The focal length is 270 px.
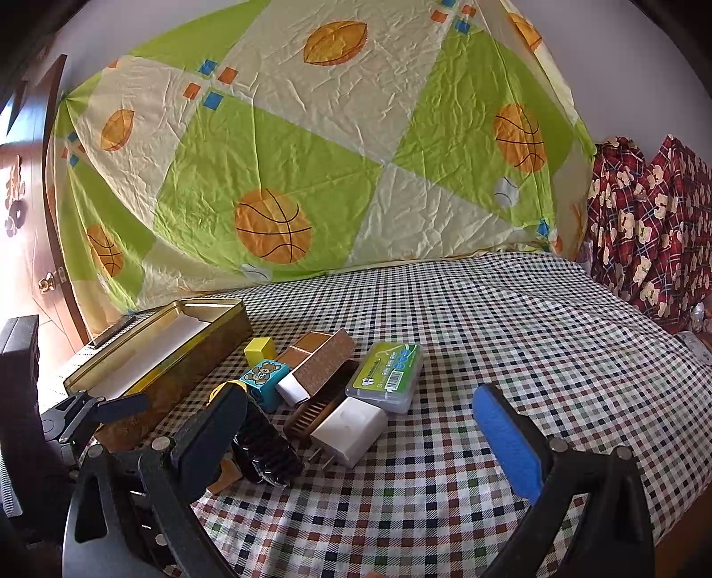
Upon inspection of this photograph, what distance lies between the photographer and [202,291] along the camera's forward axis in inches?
23.08

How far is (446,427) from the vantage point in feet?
0.62

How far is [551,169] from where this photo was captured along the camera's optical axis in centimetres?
44.6

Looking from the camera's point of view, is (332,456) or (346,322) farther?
(346,322)

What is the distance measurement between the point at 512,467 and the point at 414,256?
504mm

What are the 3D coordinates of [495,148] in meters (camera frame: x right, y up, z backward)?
(0.278, 0.324, -0.442)

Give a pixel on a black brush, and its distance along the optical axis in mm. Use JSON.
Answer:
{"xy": [267, 445], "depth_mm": 152}

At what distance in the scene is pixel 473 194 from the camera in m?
0.48

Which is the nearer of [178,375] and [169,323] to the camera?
[178,375]

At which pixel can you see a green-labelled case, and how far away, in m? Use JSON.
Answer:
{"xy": [386, 371], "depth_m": 0.226}

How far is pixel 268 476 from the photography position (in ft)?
0.47

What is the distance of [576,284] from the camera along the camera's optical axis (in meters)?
0.36

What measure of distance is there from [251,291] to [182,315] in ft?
0.55

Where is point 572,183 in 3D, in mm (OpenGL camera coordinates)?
(532, 307, -475)

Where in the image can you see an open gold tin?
(169,351)

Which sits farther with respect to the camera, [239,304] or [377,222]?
[377,222]

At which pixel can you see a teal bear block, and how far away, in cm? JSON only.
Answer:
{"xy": [264, 377], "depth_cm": 23.2}

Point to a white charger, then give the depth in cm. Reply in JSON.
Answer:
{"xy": [349, 429], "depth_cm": 17.9}

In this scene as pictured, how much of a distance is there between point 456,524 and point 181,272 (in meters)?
0.69

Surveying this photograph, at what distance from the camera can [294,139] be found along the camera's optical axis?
1.438 feet

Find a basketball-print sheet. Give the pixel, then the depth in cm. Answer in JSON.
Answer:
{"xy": [312, 156], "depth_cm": 45.4}

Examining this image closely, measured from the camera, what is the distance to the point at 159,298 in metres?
0.57

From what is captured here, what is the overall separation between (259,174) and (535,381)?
54.4cm
